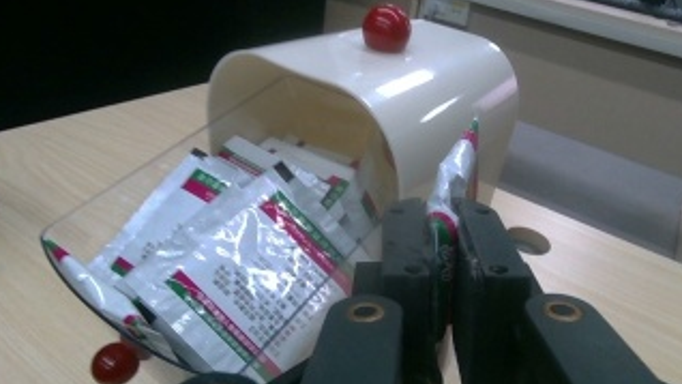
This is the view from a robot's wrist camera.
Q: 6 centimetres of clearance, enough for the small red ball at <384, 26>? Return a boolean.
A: true
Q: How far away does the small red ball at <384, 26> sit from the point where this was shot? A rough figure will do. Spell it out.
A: twenty-four centimetres
